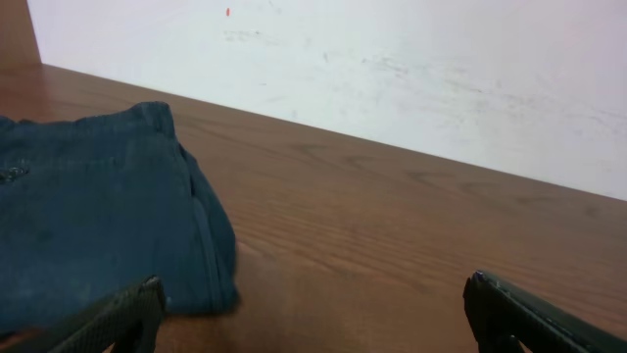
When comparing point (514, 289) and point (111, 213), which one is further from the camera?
point (111, 213)

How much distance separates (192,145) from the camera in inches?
18.41

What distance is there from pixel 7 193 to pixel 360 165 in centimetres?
42.3

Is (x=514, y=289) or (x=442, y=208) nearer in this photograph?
(x=514, y=289)

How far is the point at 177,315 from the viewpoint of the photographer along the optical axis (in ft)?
0.820

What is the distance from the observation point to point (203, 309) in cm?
22.4

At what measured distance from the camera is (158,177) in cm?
26.7

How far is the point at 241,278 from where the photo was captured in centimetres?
29.2

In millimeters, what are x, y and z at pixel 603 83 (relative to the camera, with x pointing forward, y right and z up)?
(543, 497, 161)

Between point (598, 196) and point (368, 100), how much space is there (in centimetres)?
50.5

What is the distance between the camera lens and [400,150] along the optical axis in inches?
24.15

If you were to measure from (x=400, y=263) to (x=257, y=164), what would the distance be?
239 mm

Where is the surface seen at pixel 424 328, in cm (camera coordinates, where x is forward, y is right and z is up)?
(28.9, 9.9, -13.9)

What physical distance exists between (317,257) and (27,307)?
228mm

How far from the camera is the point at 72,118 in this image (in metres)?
0.461

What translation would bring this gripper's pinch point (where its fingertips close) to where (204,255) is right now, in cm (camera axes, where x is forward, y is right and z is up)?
(13.4, -8.0, -2.3)

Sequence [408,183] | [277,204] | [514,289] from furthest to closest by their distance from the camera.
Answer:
[408,183], [277,204], [514,289]

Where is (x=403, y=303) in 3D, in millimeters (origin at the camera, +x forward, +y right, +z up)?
(308, 85, -123)

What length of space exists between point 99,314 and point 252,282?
9.20 inches

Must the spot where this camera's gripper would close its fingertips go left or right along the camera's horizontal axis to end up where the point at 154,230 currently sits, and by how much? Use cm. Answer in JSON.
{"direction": "left", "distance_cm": 11.3}

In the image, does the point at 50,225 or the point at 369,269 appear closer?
the point at 50,225

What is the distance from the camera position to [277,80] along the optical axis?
22.85 inches

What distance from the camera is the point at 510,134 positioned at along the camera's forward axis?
0.598m

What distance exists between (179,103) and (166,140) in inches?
11.95

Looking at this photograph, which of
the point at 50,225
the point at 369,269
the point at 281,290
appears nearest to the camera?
the point at 50,225

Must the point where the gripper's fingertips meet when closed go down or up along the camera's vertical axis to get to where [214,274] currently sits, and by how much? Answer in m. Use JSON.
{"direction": "down", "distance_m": 0.035}

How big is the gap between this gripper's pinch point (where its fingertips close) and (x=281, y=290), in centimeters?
20.9
